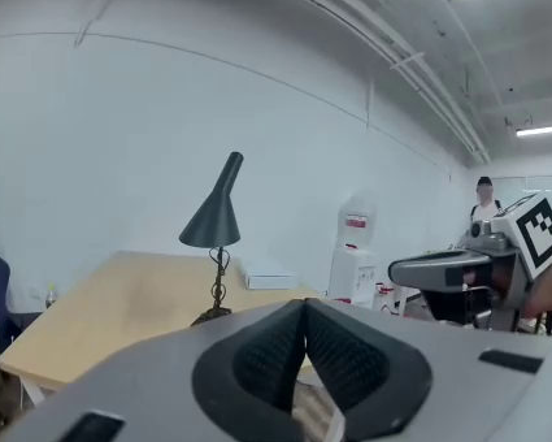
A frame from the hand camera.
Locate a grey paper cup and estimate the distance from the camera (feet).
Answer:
I don't see a grey paper cup.
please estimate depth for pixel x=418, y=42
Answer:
3.9 ft
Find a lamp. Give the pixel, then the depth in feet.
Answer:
x=214, y=215, 1.5 ft
